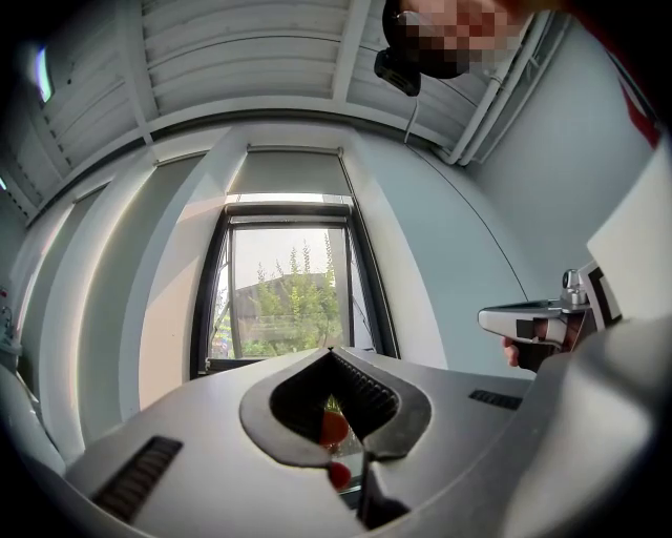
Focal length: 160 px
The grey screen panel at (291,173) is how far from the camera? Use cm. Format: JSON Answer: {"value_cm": 90.8}
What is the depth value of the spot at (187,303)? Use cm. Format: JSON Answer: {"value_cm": 42.9}
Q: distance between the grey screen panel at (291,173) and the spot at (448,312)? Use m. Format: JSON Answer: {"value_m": 1.087}
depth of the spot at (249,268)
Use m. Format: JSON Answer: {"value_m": 0.826}
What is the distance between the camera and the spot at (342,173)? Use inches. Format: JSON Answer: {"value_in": 39.9}
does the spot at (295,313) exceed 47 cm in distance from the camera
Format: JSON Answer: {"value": true}
